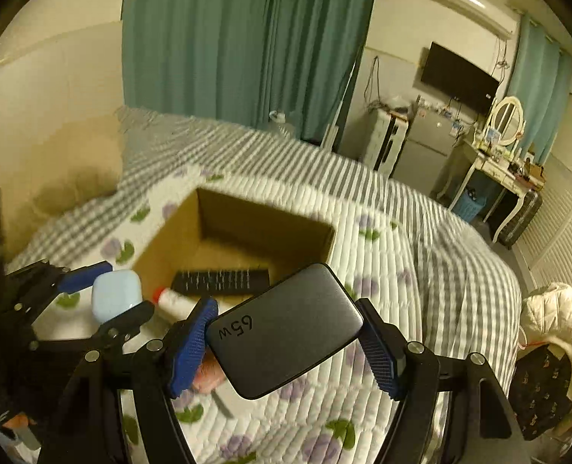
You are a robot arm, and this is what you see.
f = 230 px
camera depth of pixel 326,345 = 3.5 inches
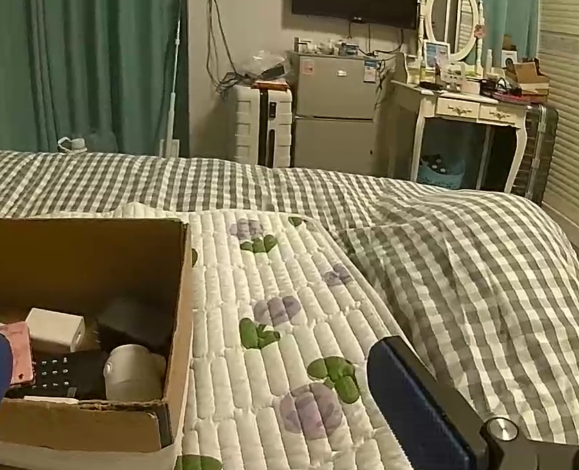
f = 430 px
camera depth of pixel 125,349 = 12.1 inches
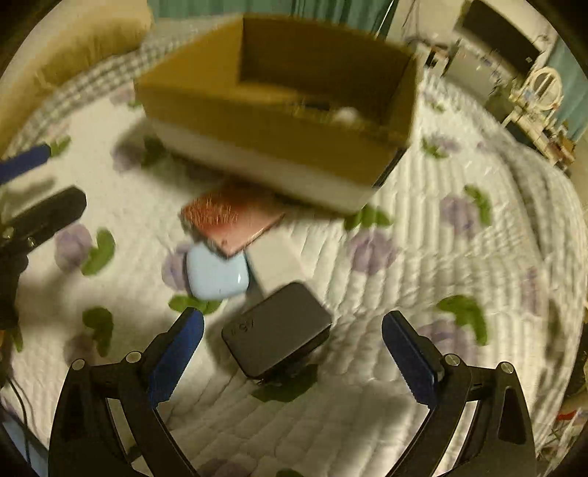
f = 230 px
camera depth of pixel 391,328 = 3.7 inches
